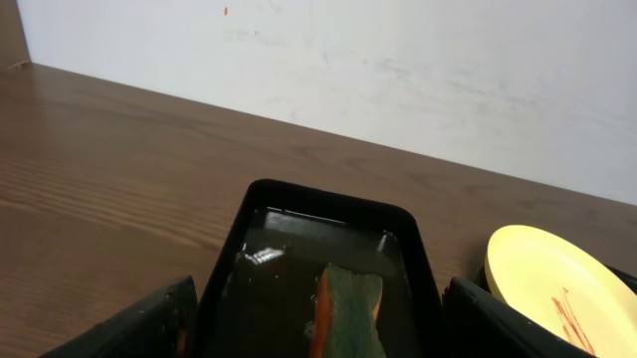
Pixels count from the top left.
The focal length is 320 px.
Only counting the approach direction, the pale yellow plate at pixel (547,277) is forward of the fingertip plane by twenty centimetres.
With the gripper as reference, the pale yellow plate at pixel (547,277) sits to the right.
